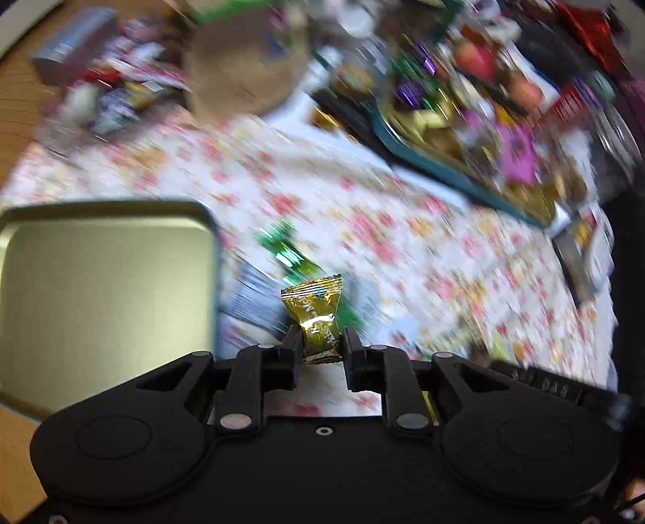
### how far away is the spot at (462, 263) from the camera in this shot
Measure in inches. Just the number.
11.8

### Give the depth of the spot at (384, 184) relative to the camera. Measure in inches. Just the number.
11.4

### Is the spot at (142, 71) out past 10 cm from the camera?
Yes.

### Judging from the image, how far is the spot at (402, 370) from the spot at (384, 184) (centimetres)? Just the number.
23.5

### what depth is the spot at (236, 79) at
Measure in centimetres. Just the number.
24.6

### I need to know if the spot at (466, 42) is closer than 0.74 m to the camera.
Yes.

